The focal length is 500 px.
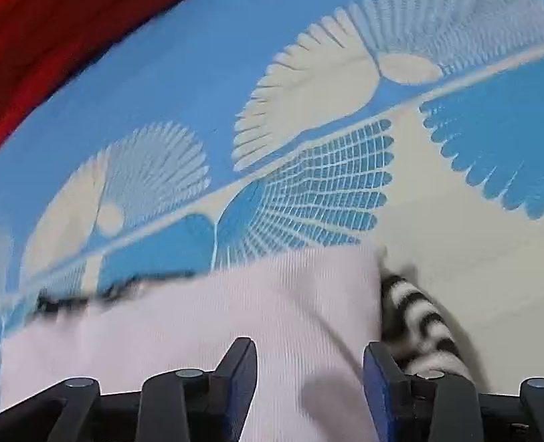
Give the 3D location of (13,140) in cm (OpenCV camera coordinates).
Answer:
(-45.6, -14.2, 79.3)

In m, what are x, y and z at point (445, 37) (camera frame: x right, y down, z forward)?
(0.126, -0.137, 0.337)

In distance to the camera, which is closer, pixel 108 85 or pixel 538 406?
pixel 538 406

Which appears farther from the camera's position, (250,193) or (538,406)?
(250,193)

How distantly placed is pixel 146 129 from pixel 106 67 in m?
0.260

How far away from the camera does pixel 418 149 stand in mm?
296

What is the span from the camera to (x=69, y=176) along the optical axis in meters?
0.569

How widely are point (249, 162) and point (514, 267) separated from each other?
0.734ft

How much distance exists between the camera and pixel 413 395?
91 millimetres

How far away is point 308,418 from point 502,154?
0.590 feet

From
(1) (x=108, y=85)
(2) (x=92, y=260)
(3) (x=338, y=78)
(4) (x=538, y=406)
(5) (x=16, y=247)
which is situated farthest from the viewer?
(1) (x=108, y=85)

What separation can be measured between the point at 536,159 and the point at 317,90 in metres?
0.189

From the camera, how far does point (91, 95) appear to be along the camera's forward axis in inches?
26.58

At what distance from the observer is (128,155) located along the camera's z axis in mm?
505

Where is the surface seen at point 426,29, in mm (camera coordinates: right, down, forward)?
(117, -149, 354)

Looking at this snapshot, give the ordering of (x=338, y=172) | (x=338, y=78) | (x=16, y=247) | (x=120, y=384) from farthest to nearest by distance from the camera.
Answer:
(x=16, y=247)
(x=338, y=78)
(x=338, y=172)
(x=120, y=384)

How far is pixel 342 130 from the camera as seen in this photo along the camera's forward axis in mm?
345

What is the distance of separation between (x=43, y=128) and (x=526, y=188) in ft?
2.306

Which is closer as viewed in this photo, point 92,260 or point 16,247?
point 92,260

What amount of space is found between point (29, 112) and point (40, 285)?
457mm

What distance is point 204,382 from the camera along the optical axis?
0.097m

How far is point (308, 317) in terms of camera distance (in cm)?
19.7

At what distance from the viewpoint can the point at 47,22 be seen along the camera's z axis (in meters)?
0.675
